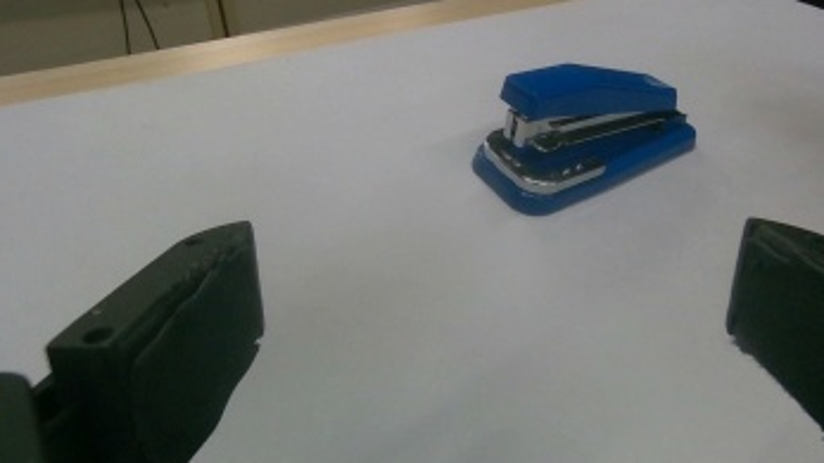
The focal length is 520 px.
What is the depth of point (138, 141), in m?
0.285
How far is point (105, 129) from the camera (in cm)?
29.1
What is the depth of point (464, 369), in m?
0.189
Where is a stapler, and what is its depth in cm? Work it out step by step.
Position in the image: (597, 127)
Edge pixels: (475, 171), (662, 83)
Size in pixels = sqrt((662 - 475)^2 + (171 - 83)^2) = 207 px
Real size ≈ 11.5 cm
Depth = focal length * real size / size in pixels = 520 * 11.5 / 207 = 28.9 cm
